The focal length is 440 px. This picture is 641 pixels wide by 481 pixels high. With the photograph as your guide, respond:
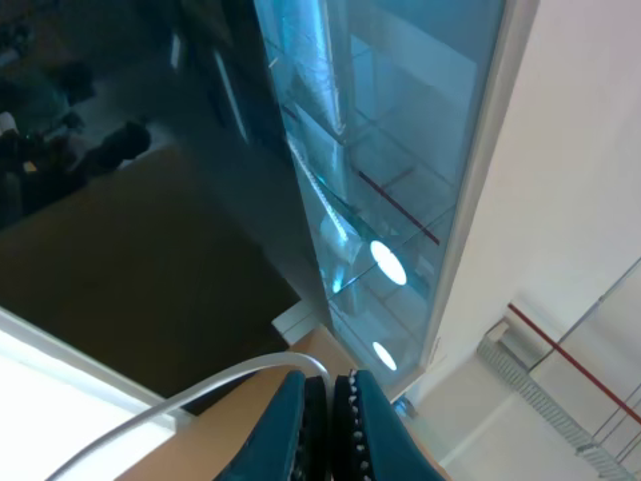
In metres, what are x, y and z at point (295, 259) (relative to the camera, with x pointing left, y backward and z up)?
(0.053, -0.944, -0.042)

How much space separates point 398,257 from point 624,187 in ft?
2.569

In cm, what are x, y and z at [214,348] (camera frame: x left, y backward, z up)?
(23.6, -97.2, -24.0)

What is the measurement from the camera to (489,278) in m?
1.611

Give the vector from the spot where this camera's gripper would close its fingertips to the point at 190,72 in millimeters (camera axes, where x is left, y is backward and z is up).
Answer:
(156, -423, 233)

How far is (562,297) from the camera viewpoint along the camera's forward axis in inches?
88.68

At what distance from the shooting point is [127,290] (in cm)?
68.8

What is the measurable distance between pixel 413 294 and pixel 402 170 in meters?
0.726

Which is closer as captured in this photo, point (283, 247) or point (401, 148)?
point (283, 247)

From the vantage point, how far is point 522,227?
4.162 ft

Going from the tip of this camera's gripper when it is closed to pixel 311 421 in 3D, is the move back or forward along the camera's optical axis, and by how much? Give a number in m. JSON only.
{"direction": "back", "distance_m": 0.018}

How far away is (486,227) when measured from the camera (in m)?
1.152

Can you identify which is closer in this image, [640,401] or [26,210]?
[26,210]

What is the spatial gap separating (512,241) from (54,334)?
1193 mm

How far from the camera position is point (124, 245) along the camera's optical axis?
2.057ft

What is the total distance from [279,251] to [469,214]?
48.4 centimetres

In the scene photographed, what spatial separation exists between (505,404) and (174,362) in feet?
9.684

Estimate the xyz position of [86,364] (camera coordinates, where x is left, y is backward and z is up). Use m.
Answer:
(0.377, -0.702, -0.199)

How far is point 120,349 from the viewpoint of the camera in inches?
30.41

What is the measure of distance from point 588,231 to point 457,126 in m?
1.033

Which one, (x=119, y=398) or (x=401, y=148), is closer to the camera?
(x=119, y=398)

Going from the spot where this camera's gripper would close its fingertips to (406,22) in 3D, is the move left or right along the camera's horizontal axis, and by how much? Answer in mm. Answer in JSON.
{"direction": "right", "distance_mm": 157}

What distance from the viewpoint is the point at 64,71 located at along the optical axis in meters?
0.436

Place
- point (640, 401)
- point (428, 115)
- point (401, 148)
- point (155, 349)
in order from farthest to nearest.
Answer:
1. point (640, 401)
2. point (401, 148)
3. point (428, 115)
4. point (155, 349)

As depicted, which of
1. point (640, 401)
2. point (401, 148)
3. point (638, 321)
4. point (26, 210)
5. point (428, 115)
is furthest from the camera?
point (640, 401)

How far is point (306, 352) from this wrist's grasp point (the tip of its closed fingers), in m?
1.001

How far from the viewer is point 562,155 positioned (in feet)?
3.372
